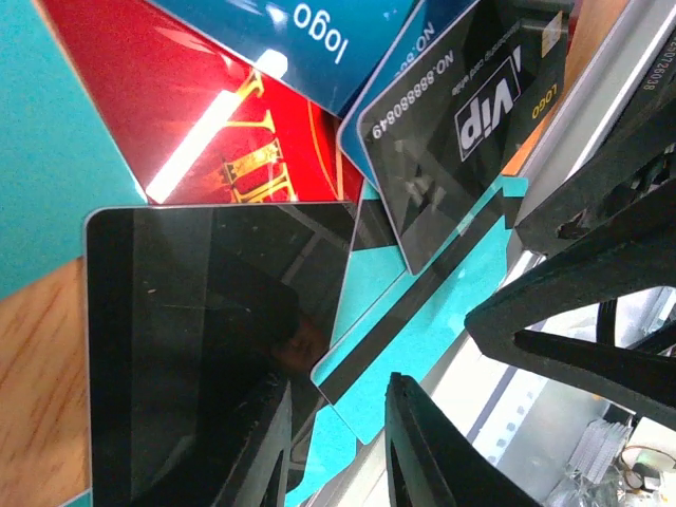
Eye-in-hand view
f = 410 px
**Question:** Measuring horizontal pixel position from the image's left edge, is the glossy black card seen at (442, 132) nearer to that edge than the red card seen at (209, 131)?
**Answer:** no

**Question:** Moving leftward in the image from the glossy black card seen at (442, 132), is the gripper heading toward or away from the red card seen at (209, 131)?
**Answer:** toward

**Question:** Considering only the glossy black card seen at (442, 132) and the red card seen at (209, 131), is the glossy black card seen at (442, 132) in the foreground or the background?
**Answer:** the background

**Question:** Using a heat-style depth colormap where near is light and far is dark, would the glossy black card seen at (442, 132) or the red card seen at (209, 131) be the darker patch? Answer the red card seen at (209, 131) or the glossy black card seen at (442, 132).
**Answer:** the glossy black card

